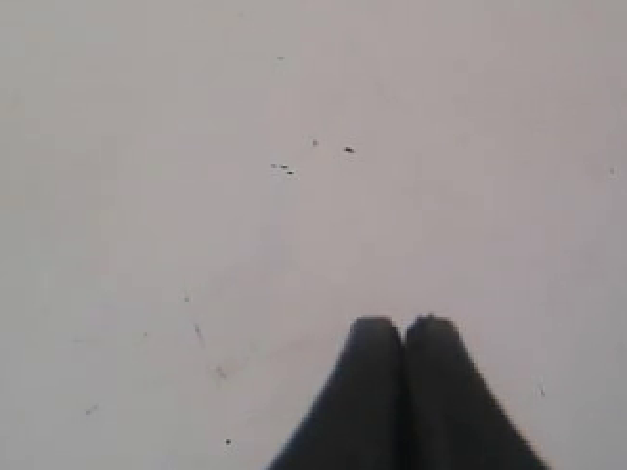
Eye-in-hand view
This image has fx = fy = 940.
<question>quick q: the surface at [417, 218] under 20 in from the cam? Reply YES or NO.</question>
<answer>YES</answer>
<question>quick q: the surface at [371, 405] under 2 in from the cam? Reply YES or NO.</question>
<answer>NO</answer>
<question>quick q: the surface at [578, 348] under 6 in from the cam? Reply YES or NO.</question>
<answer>NO</answer>
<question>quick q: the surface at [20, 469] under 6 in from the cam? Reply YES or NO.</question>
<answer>NO</answer>
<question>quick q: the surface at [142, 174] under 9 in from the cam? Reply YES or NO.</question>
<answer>NO</answer>
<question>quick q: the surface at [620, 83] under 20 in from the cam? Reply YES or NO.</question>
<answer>YES</answer>
